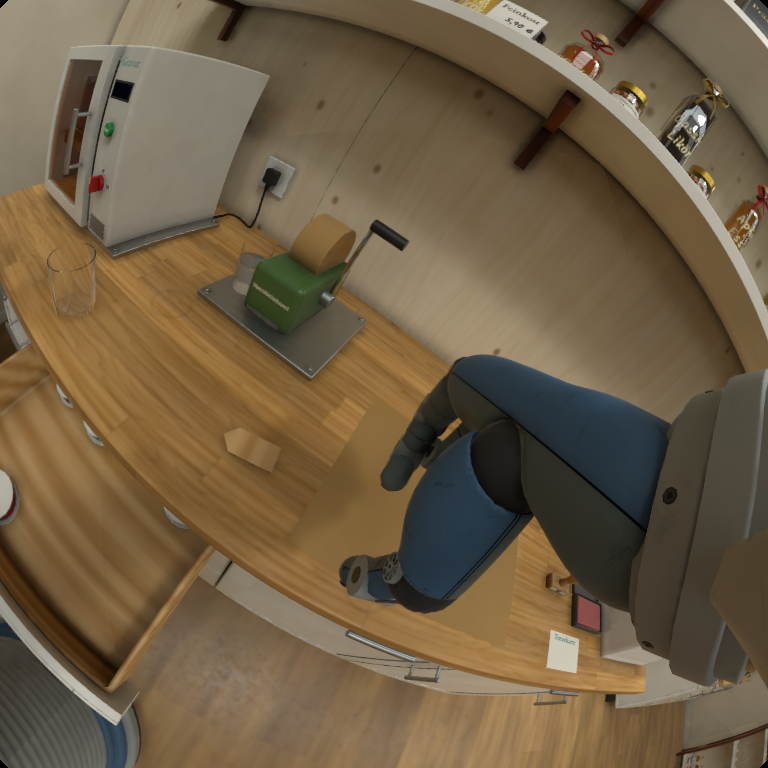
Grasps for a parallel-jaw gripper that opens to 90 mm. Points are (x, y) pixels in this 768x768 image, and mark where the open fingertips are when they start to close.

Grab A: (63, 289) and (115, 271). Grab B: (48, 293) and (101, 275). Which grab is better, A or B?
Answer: B

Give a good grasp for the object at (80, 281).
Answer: [[46, 292], [98, 281]]

